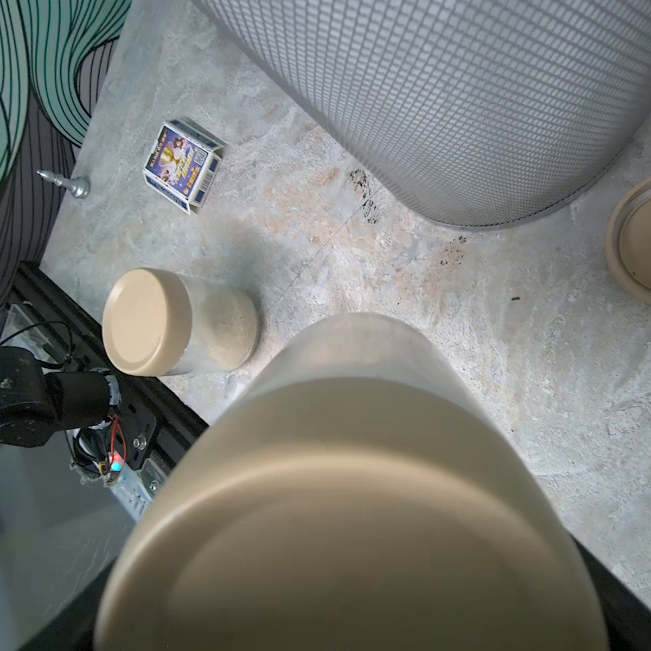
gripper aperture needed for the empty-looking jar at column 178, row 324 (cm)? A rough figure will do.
8 cm or so.
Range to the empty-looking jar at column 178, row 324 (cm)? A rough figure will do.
Approximately 29 cm.
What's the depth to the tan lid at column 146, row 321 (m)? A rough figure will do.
Roughly 0.29 m from the viewpoint.
